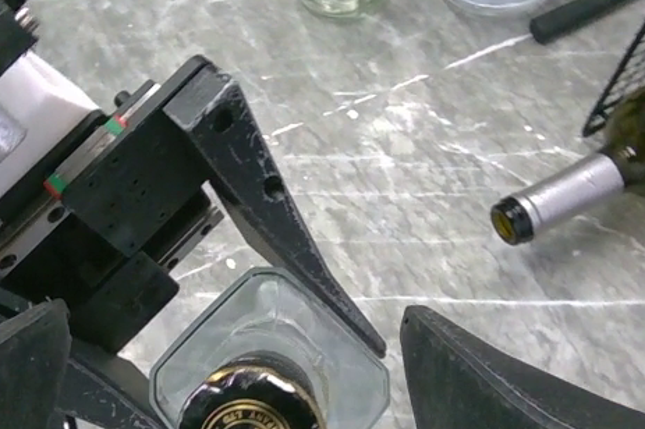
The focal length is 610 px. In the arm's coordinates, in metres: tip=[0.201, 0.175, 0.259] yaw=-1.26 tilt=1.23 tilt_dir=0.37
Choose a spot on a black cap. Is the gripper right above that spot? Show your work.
Black cap: pixel (254, 424)
Spot straight below the gripper: (257, 348)
Offset right in the image ≈ 0.011 m
Offset up in the image ≈ -0.028 m
Image right, in the arm's axes = (cos(yaw), sin(yaw)) = (cos(-1.26), sin(-1.26)) = (0.306, -0.952)
Image up, in the arm's axes = (-sin(yaw), cos(yaw)) = (0.952, 0.306)
Move = offset right × image right + offset up × image up = 0.011 × (0.306, -0.952) + (-0.028) × (0.952, 0.306) = (-0.023, -0.019) m
Goal = tip + move = (0.201, 0.175) + (-0.023, -0.019) = (0.178, 0.156) m
Length of the move = √((-0.023)² + (-0.019)²) = 0.030 m
Lined up (within 0.02 m)? 0.030 ≥ 0.02, so no
